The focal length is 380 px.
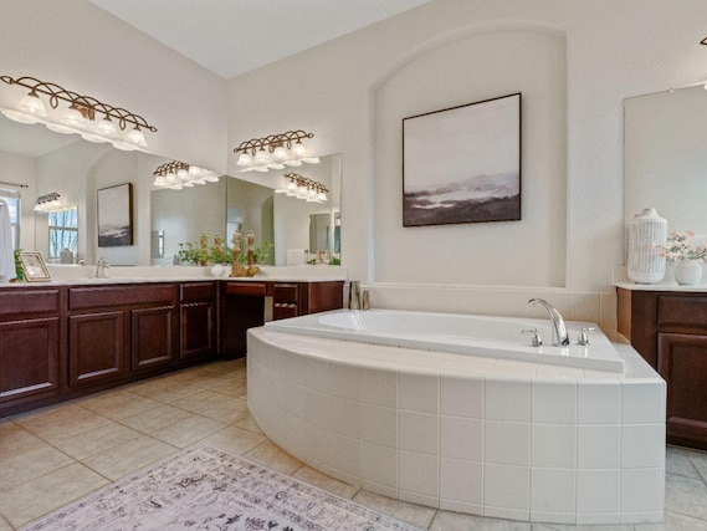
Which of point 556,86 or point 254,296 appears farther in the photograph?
point 254,296

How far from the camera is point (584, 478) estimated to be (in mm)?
1256

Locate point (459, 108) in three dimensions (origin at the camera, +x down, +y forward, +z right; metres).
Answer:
(-1.19, 2.85, 0.80)

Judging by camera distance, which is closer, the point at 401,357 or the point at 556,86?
the point at 401,357

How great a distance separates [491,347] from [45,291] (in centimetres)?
260

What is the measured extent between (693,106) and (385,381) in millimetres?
2346

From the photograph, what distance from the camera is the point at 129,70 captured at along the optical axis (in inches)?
129

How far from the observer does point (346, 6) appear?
298 cm

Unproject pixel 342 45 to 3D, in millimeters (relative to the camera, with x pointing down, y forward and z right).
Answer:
(-1968, 3360, -98)

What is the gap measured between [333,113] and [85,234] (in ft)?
7.53

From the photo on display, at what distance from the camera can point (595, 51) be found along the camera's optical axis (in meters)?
2.36

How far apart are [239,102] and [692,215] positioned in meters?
3.99

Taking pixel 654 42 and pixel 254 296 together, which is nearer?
pixel 654 42

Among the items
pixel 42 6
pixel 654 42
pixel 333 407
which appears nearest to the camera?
pixel 333 407

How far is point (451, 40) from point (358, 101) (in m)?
0.86

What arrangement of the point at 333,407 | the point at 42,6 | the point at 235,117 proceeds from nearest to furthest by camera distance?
1. the point at 333,407
2. the point at 42,6
3. the point at 235,117

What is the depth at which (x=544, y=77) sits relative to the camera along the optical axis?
8.48ft

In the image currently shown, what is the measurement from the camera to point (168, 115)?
3.60 metres

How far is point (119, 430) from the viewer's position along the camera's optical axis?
6.77 feet

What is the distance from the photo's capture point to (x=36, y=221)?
2.72 meters

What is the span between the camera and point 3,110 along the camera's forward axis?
250 cm

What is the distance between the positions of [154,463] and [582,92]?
3.18m

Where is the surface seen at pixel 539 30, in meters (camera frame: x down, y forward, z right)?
(-1.63, 2.59, 1.29)
